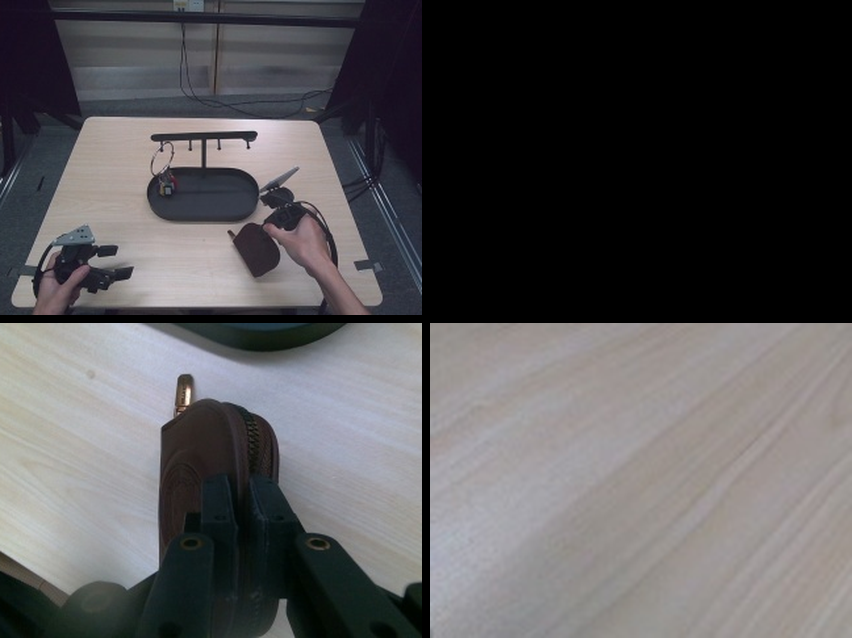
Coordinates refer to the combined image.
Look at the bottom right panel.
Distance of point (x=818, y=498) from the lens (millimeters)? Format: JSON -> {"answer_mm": 210}
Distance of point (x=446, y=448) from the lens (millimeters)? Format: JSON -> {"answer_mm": 166}
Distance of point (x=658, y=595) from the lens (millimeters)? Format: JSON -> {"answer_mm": 166}
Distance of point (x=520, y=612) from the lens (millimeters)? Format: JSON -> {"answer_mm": 149}
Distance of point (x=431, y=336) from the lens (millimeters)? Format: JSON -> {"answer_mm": 185}
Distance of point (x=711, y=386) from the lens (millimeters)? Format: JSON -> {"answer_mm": 221}
